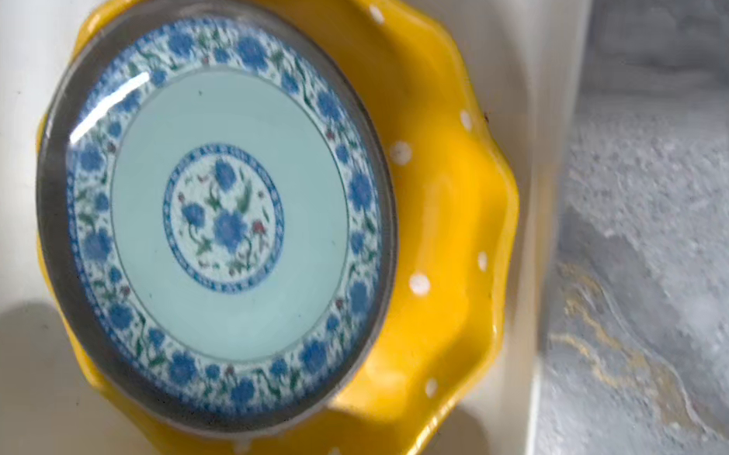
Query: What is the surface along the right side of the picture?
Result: A grey marble-look surface
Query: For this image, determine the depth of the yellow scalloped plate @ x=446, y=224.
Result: 188mm
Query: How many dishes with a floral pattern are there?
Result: One
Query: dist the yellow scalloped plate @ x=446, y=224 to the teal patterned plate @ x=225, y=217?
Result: 85mm
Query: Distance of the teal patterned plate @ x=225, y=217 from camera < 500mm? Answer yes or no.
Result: yes
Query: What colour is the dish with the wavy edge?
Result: The dish with the wavy edge is yellow with white dots.
